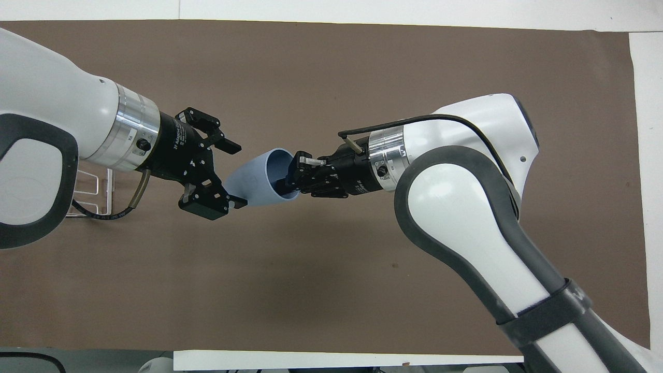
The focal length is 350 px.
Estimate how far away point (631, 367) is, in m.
0.24
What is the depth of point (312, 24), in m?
0.88
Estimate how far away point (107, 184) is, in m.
0.84
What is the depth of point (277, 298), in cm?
82.9
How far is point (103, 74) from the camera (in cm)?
87.6
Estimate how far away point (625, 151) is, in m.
0.86
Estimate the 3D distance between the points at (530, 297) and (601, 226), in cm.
75.6
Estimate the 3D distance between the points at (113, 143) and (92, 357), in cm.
169.2
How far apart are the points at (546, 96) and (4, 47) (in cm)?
99.9
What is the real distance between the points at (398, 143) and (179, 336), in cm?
70.4
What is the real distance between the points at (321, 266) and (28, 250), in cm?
69.5
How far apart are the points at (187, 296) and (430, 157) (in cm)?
71.4
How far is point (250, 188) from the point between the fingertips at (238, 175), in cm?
4.7
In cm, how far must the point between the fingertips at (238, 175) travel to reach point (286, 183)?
7.4
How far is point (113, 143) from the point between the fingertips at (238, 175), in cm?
20.9
